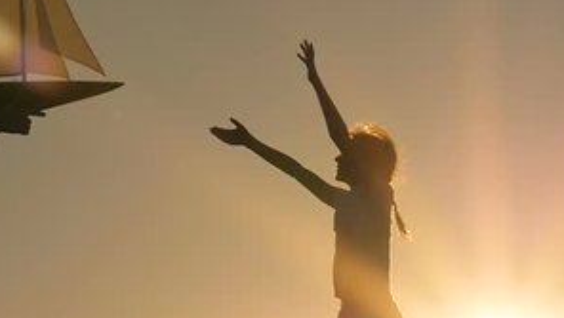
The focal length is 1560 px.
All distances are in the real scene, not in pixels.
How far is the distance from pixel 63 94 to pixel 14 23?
3043 mm

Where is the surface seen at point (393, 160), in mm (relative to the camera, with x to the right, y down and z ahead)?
(741, 13, 10446)

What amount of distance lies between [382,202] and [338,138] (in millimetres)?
512

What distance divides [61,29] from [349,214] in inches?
144

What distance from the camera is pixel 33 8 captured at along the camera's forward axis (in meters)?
12.3

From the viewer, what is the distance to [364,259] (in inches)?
399

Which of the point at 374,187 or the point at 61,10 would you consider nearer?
the point at 374,187

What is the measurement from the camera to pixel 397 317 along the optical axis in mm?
10172

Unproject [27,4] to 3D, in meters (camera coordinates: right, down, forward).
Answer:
(-2.02, -1.23, 12.32)

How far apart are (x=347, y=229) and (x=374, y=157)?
0.54 m

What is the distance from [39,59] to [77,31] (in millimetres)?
692

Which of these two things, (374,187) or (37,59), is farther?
(37,59)

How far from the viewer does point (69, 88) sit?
29.8 feet

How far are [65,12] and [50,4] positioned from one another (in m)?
0.16

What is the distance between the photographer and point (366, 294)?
1010cm

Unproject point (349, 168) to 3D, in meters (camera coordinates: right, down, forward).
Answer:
(0.44, 0.06, 10.29)

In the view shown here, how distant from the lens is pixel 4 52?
11956mm

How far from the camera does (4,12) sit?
38.2 ft

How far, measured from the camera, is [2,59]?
12.1 meters

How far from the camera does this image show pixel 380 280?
1014 cm
